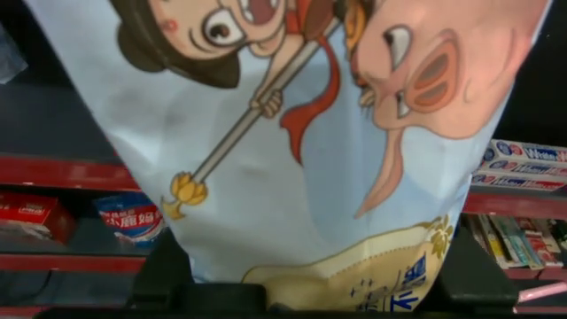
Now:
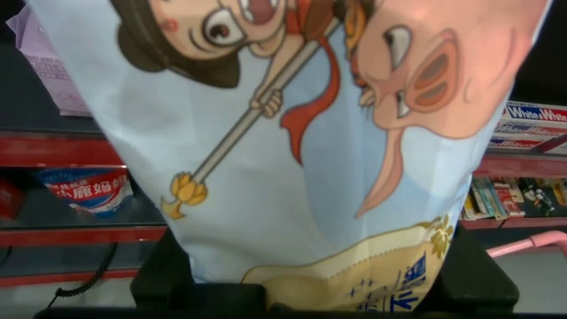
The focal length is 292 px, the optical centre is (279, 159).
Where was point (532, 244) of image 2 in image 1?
[566, 287]
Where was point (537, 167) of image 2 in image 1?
[560, 208]
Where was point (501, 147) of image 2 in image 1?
[524, 188]
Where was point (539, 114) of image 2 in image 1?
[555, 156]
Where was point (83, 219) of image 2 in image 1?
[124, 247]
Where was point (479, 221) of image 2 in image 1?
[512, 270]
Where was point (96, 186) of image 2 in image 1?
[141, 216]
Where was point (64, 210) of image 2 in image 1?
[109, 239]
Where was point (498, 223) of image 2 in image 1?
[534, 274]
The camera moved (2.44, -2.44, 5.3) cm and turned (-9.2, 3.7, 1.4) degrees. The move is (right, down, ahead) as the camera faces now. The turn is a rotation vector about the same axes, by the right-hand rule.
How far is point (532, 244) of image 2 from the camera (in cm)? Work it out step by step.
Same point in image 1: (566, 287)
Lens distortion: small
Without the rotation = (566, 287) rotated by (9.2, -3.7, -1.4) degrees = (520, 223)
Disparity in y = 223 - 244 = -21 px
Pixels from centre = 223 - 159 = 64 px
Depth = (focal length · move down - pixels from centre · move ahead) / disparity = (292 · (-2.44) - 64 · 5.3) / (-21) = (-712.48 - 339.2) / (-21) = -1051.68 / (-21) = 50.1 cm
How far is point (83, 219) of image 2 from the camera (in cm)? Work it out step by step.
Same point in image 1: (124, 247)
Lens distortion: small
Without the rotation = (124, 247) rotated by (9.2, -3.7, -1.4) degrees = (107, 204)
Disparity in x = 107 - 83 = 24 px
Pixels from centre = 107 - 279 = -172 px
Depth = (focal length · move right - pixels from centre · move ahead) / disparity = (292 · 2.44 - (-172) · 5.3) / 24 = (712.48 - (-911.6)) / 24 = 1624.08 / 24 = 67.7 cm
